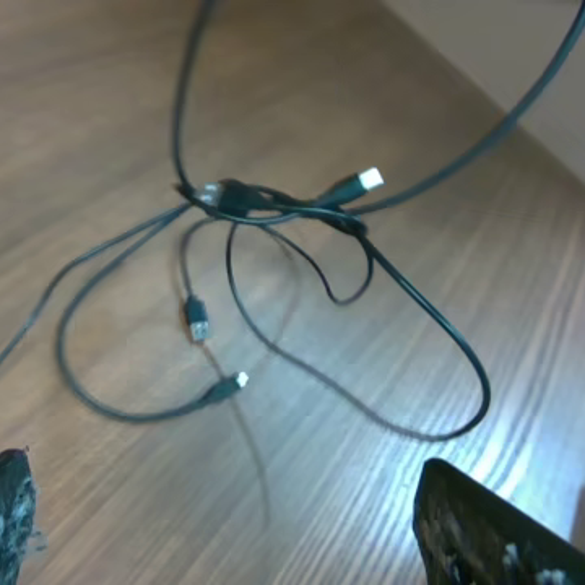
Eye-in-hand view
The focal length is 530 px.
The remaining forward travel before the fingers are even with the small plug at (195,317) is 0.279 m.
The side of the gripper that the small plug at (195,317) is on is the left.
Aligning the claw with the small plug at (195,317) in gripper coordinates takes 0.027 m to the left and 0.119 m down.
